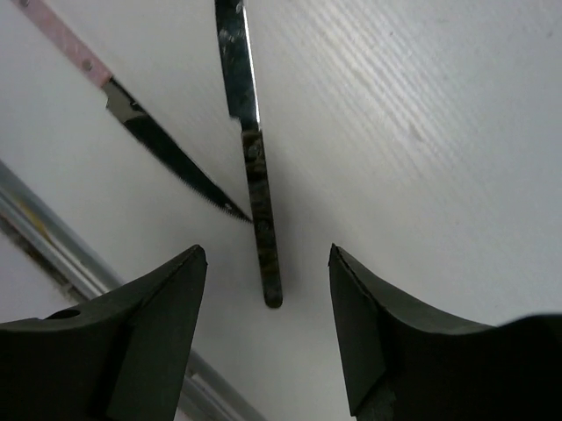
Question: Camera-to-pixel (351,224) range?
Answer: 217 mm or so.

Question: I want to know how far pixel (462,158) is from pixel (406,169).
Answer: I get 33 mm.

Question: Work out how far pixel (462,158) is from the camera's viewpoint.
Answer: The depth is 201 mm.

